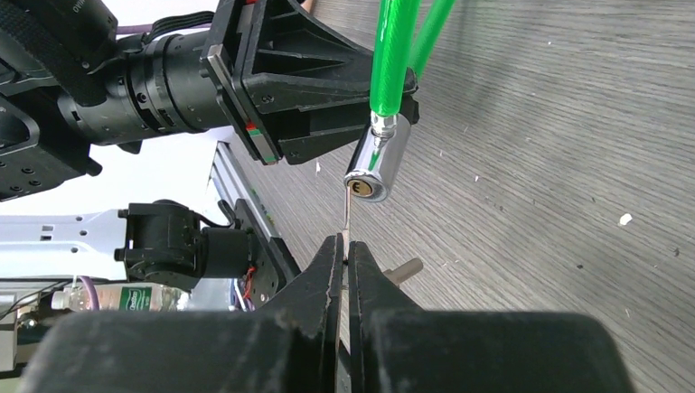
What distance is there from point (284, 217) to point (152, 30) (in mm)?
257

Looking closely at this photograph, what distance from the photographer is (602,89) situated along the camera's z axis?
17.2 cm

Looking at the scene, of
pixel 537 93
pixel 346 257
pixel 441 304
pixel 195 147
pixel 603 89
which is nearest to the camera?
pixel 346 257

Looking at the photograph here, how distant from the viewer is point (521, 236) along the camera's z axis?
0.196m

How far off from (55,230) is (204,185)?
398 mm

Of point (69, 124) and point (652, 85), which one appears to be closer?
point (652, 85)

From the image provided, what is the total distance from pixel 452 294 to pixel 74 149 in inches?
9.81

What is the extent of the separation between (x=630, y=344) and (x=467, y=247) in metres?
0.090

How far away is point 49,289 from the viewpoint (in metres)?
0.726

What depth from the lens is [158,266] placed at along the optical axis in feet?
1.333

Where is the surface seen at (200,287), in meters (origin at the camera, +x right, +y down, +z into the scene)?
(-0.273, 0.170, 0.724)

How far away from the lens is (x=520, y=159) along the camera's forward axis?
202 mm

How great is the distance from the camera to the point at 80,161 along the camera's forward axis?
0.250 metres

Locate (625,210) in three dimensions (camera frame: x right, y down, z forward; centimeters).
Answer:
(11.5, 0.6, 15.8)

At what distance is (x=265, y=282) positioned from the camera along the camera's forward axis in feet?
1.457

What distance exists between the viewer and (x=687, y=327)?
136mm

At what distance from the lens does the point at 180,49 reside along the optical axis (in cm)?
21.6

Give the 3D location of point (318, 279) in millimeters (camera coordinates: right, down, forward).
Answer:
(-7, 22, 101)

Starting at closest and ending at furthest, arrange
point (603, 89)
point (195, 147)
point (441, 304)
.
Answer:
point (603, 89) < point (441, 304) < point (195, 147)

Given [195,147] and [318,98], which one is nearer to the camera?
[318,98]

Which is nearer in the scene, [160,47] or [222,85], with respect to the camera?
[222,85]

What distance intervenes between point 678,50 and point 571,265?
0.095m

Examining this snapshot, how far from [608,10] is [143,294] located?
2.840ft
